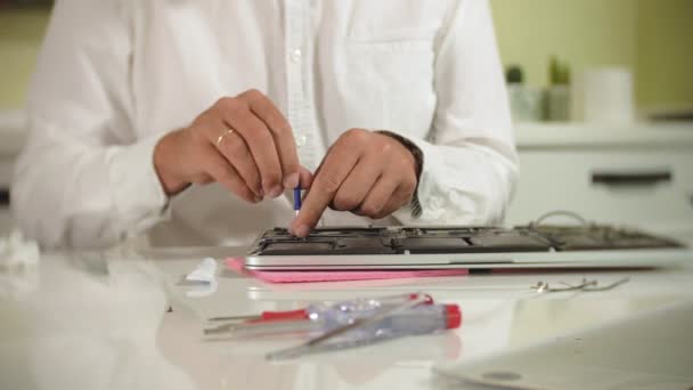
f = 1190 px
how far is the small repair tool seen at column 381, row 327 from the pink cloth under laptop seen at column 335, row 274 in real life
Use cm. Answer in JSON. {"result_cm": 17}
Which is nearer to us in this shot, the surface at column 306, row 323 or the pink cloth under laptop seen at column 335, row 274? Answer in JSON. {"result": "surface at column 306, row 323"}
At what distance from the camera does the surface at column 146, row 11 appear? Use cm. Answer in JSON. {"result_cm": 135}
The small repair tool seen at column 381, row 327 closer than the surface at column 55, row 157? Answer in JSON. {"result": true}
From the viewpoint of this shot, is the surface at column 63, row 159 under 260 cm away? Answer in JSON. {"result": true}
